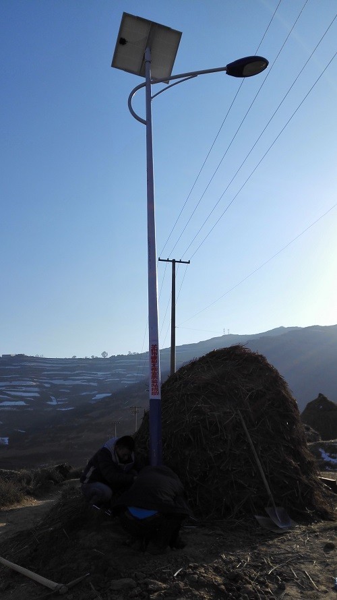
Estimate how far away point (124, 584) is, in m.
4.00
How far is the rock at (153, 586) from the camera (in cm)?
387.9
